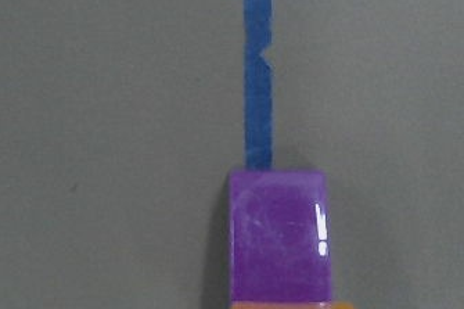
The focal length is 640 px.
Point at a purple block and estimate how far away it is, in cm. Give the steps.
Position in the image: (280, 262)
Opposite edges: (230, 236), (327, 236)
Span in pixels = 327 - 230 = 97 px
True span ≈ 3.2 cm
Depth = focal length · true span / span in pixels = 640 · 3.2 / 97 = 21.1 cm
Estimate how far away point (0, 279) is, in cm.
22.7
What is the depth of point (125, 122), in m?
0.23
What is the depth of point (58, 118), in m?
0.23
